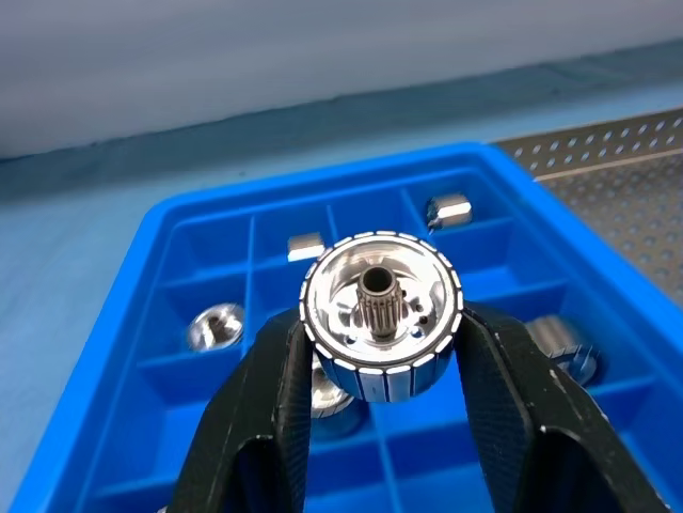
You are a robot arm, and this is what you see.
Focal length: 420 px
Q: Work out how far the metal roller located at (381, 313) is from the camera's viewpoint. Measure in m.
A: 0.092 m
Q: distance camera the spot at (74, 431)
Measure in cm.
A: 15.1 cm
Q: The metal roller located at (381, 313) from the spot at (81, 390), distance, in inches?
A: 5.5 in
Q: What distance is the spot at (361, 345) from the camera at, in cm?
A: 9.5 cm
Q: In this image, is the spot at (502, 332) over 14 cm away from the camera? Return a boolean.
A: false
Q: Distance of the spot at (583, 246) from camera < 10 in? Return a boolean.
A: true
